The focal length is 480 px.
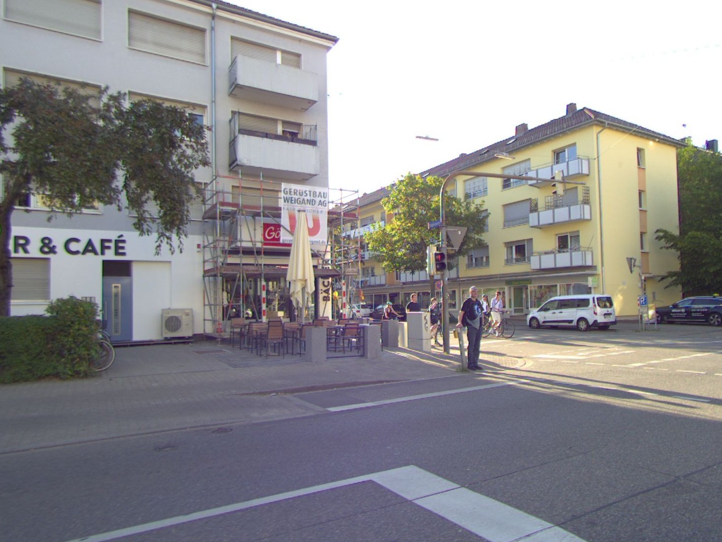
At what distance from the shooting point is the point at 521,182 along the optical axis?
34.9 m

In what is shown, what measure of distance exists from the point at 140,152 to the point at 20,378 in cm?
464

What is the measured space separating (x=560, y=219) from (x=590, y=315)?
9.85 meters

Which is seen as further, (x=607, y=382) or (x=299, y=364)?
(x=299, y=364)

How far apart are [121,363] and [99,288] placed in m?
6.30

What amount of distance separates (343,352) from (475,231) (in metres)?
28.3

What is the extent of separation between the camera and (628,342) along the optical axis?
1501cm

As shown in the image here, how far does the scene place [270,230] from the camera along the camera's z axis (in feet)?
58.4

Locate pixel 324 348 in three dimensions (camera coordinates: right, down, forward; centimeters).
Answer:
(-104, 215, 1391)

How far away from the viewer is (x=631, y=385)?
7.70 meters

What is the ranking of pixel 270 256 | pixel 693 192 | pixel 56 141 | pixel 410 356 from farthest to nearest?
pixel 693 192 > pixel 270 256 > pixel 410 356 > pixel 56 141

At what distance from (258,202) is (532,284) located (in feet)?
79.1

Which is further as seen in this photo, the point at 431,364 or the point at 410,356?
the point at 410,356

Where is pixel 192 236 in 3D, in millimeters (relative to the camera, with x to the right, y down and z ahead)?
(-6103, -1202, 17599)

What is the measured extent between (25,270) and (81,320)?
7.63 m

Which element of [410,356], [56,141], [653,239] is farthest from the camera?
[653,239]

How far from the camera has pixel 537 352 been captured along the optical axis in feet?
44.6

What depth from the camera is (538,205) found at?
110ft

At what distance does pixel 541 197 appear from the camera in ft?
109

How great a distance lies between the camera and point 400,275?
47.7m

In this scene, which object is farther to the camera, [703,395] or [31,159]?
[31,159]

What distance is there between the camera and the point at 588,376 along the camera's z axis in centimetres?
874

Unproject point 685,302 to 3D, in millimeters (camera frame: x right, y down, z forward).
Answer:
(17332, 1632, 25551)
